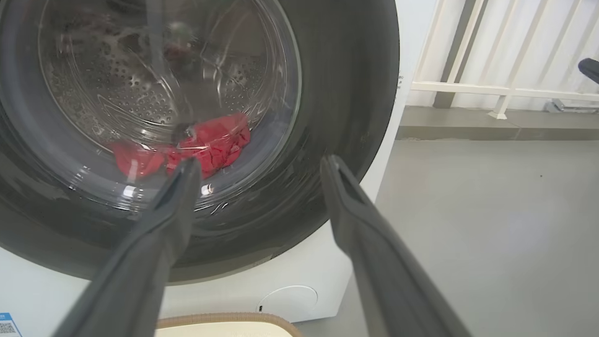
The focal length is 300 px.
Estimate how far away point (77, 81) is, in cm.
35.0
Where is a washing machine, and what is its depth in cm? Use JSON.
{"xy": [123, 34], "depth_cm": 33.5}
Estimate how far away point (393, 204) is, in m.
0.939
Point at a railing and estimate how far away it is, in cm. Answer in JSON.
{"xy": [503, 76], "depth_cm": 150.8}
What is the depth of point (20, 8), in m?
0.263
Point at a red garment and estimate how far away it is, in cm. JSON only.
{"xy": [217, 142], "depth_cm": 41.6}
